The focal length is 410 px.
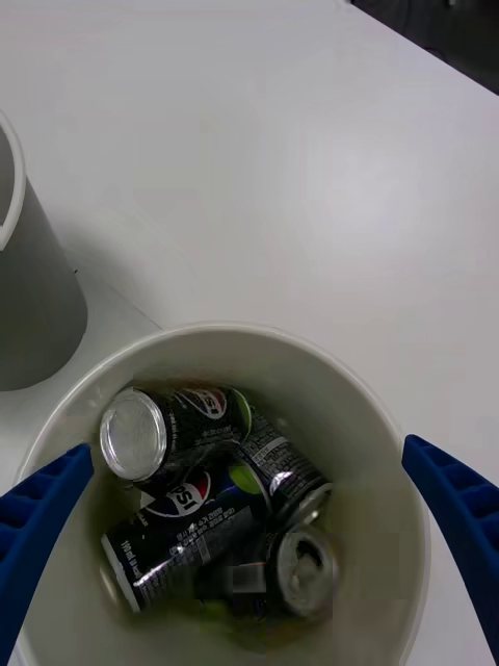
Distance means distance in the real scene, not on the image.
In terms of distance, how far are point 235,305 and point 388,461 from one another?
293mm

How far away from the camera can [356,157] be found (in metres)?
0.570

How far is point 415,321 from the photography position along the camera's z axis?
49.4cm

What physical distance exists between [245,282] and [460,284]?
0.892ft

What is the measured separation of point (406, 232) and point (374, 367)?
195mm

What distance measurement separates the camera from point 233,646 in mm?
267

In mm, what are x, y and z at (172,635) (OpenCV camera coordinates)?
(-49, 198, 268)

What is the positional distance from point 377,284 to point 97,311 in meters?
0.339

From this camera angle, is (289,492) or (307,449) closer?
(289,492)

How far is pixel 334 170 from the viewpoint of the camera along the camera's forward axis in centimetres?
56.0

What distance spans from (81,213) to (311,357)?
403 millimetres

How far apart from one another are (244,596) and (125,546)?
0.311 ft

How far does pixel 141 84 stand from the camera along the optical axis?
1.910 feet

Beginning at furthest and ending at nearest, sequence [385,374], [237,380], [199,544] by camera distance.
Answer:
[385,374]
[237,380]
[199,544]

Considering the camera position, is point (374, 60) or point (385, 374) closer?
point (385, 374)

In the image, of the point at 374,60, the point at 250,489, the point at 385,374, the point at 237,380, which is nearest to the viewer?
the point at 250,489

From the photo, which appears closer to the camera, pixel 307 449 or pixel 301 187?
pixel 307 449

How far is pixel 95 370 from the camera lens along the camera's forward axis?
0.727 ft

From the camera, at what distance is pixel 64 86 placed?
1.870ft

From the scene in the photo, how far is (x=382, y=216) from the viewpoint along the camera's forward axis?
54.0 centimetres

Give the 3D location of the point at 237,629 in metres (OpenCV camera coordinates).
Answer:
(-0.005, 0.205, 0.283)

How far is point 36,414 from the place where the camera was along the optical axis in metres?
0.427

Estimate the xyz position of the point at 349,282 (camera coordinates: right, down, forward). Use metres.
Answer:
(0.129, -0.066, 0.505)
